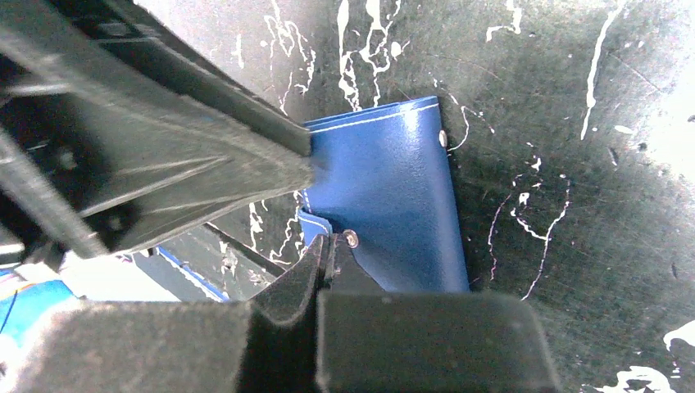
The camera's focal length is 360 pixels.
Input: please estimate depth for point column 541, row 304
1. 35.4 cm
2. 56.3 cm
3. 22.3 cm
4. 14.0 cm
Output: 4
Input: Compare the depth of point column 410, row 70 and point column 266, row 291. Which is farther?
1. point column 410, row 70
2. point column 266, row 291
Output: 1
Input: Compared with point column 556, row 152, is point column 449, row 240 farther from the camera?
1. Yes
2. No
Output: 1
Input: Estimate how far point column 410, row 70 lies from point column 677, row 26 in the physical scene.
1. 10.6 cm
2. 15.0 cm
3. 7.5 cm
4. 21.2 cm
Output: 3
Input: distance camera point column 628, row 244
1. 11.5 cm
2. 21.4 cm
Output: 1
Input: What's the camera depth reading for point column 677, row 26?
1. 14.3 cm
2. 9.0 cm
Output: 2
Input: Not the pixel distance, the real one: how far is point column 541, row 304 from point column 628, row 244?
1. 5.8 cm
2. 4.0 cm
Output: 2
